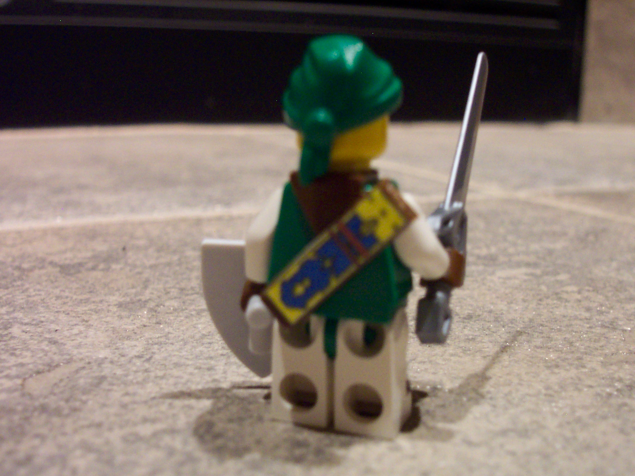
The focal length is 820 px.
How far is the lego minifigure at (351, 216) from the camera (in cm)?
9.6
